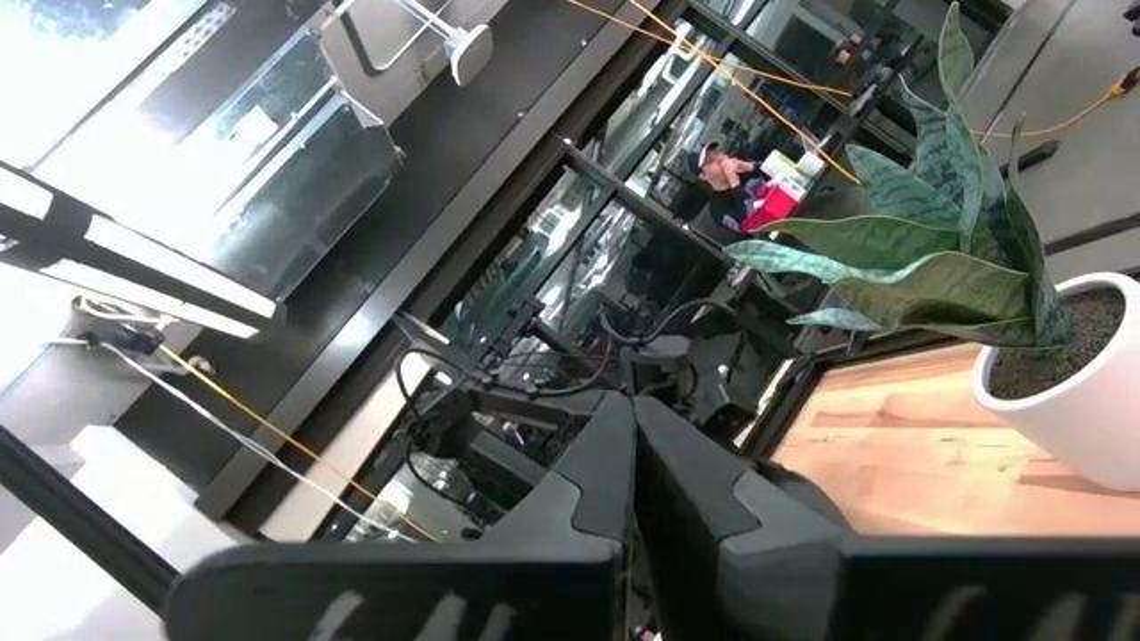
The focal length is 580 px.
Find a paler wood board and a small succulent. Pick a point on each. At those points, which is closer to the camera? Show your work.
Paler wood board: pixel (916, 460), depth ~ 49.6 cm
Small succulent: pixel (932, 266), depth ~ 26.9 cm
Compare the depths: 26.9 < 49.6
Closer to the camera: small succulent
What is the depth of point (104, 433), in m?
3.466
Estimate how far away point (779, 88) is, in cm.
427.9
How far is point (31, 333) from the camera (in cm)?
285.4
